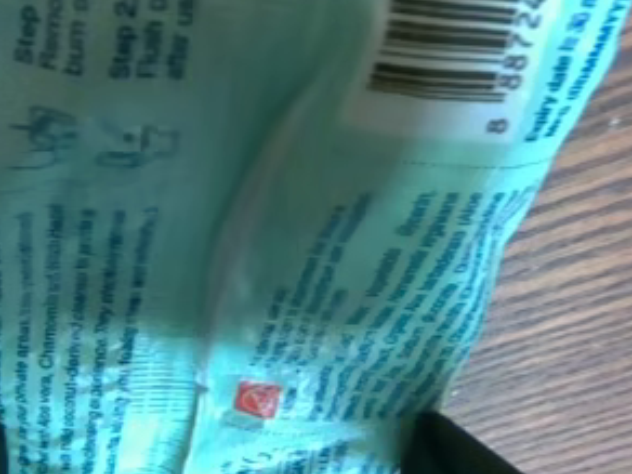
Which is closer: point 557,159, point 189,146? Answer: Point 189,146.
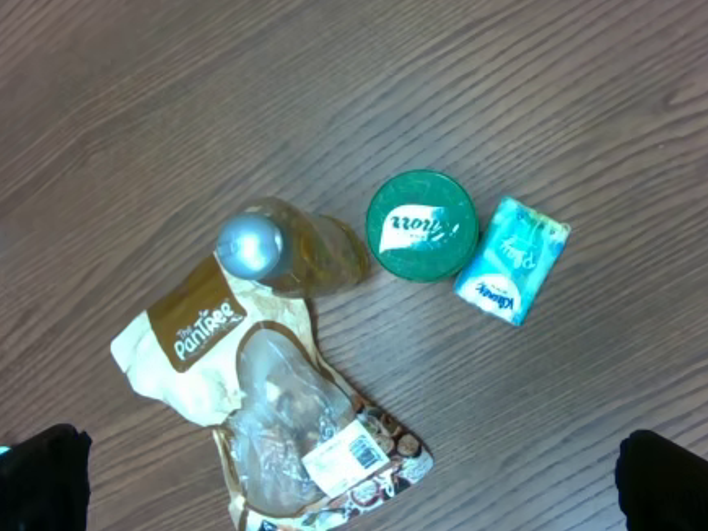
Which is closer: point 218,284, point 41,88? Answer: Point 218,284.
